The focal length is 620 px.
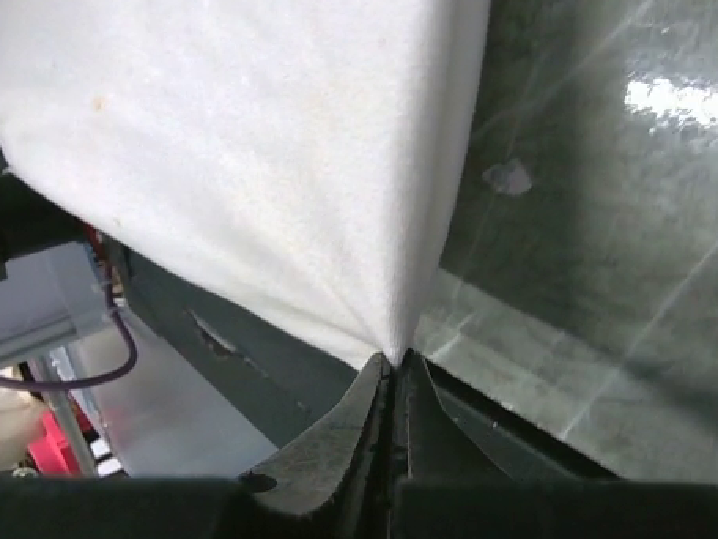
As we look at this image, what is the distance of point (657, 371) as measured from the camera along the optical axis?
0.14 m

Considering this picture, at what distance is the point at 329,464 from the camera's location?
8.1 cm

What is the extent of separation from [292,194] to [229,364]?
0.703ft

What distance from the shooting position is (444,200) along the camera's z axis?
143mm

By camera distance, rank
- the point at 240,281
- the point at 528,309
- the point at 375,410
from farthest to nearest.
the point at 240,281 > the point at 528,309 > the point at 375,410

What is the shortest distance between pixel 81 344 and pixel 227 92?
761 mm

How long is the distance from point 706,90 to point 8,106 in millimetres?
275

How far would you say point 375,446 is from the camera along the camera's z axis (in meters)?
0.09

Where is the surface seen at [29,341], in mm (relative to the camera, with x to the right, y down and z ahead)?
(-405, 89, 798)

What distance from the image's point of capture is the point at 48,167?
266 mm

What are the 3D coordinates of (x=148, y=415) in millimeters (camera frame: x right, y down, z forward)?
(-210, 146, 638)

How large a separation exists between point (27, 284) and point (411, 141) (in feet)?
2.51

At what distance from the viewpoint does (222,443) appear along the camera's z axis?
45.4 centimetres

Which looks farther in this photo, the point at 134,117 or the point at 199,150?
the point at 134,117

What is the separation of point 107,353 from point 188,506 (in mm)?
741

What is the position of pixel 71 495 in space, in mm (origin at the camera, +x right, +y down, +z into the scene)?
(-15, 12, 34)

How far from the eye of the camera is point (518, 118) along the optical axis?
14.3 cm

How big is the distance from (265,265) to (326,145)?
1.66 inches

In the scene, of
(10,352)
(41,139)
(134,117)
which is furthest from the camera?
(10,352)

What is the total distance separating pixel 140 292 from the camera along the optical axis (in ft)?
1.52

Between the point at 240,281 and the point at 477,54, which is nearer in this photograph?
the point at 477,54

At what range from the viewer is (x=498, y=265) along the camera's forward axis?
16.6 cm

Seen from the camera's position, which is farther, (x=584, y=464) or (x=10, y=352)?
(x=10, y=352)
